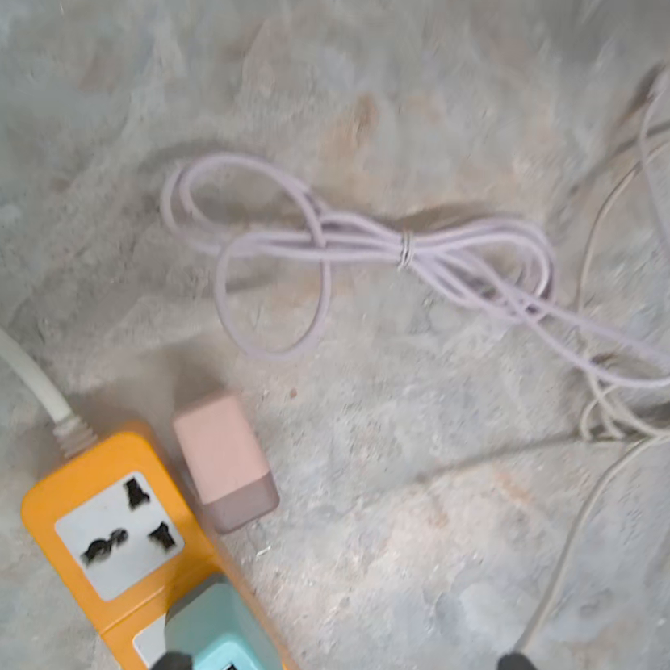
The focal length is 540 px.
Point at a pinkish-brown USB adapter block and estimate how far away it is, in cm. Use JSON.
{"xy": [226, 460], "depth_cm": 19.4}
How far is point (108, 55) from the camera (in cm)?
21.2
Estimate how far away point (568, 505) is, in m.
0.283
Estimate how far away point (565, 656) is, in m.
0.285
